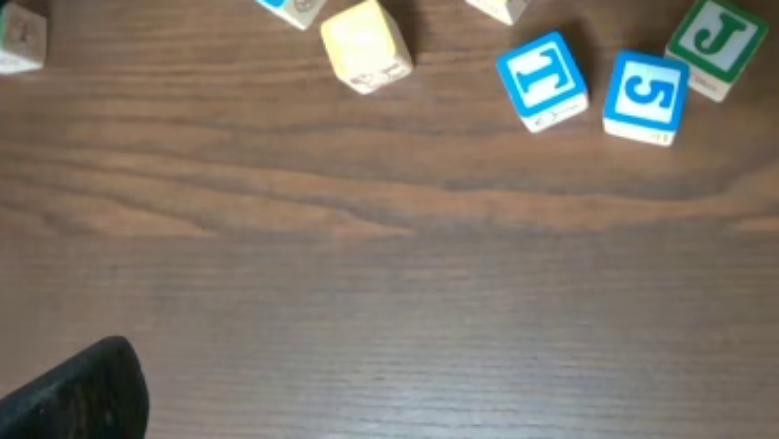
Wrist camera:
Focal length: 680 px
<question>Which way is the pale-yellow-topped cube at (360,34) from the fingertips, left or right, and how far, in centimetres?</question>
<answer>left 4.9 centimetres</answer>
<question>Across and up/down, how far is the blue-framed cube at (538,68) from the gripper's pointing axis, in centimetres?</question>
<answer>right 3.0 centimetres / down 2.6 centimetres</answer>
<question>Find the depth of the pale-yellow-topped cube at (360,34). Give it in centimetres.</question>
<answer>about 31.1 centimetres</answer>
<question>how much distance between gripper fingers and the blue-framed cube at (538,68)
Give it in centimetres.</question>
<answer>about 20.6 centimetres</answer>
